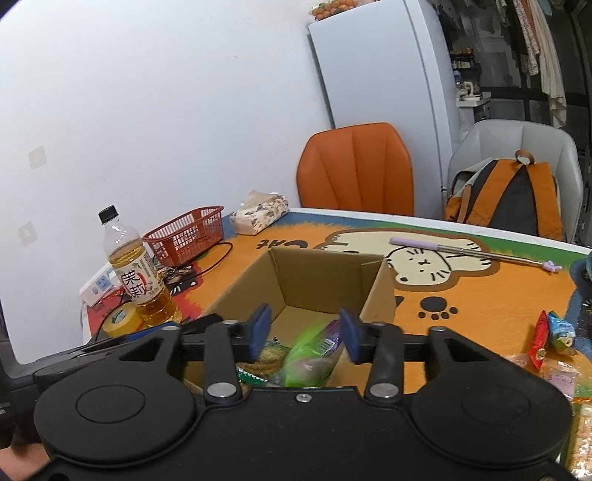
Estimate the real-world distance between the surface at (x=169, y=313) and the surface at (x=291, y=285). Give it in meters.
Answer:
Around 0.22 m, point to point.
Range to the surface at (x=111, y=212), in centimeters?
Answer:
Around 34 cm.
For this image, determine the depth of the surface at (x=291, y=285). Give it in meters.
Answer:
I'd say 0.37 m.
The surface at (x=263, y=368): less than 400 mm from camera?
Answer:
yes
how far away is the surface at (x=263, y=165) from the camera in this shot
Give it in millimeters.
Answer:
Around 1007 mm.
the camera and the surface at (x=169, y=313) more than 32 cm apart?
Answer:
yes
